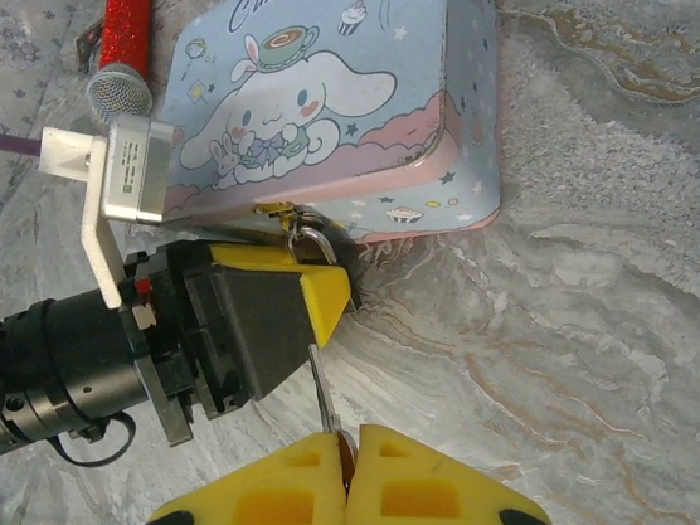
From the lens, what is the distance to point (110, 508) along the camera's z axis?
0.329m

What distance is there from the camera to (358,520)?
6.1 cm

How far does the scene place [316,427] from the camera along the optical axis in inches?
9.98

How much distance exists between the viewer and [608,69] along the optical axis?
220 millimetres

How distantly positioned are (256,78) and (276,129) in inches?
1.43

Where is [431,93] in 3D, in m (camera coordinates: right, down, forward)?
(0.029, -0.060, 0.177)

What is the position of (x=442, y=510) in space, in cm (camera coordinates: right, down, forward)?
(1.3, 3.6, 7.0)

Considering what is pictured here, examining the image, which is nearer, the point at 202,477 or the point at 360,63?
the point at 360,63

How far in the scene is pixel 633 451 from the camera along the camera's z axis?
17.6 centimetres

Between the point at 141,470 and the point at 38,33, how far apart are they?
0.616m

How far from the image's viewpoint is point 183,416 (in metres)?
0.189

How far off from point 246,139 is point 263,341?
0.316 ft

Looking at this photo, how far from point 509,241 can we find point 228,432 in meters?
0.192

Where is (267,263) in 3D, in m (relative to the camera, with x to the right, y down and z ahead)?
(-0.039, 0.001, 0.234)

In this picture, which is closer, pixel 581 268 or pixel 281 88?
pixel 581 268

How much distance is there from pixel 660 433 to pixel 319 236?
0.159 m

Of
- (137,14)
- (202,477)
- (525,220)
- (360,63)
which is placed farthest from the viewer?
(137,14)

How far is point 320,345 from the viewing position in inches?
8.49

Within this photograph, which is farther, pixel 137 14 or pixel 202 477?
pixel 137 14

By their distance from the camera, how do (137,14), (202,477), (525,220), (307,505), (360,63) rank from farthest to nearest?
1. (137,14)
2. (202,477)
3. (525,220)
4. (360,63)
5. (307,505)

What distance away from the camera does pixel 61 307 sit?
0.207 m

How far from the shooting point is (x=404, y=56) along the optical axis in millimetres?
189

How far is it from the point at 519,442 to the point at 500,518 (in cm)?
15.2
